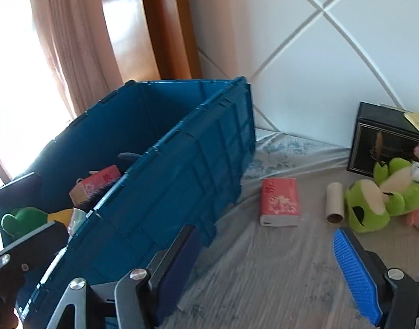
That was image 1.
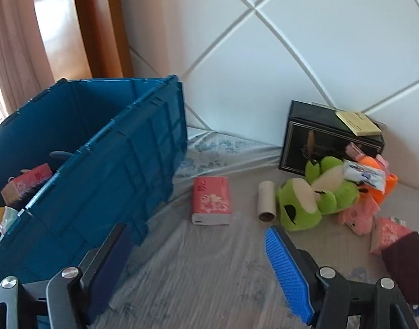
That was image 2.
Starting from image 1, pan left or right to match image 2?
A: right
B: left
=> A: right
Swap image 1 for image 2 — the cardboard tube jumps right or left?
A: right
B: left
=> B: left
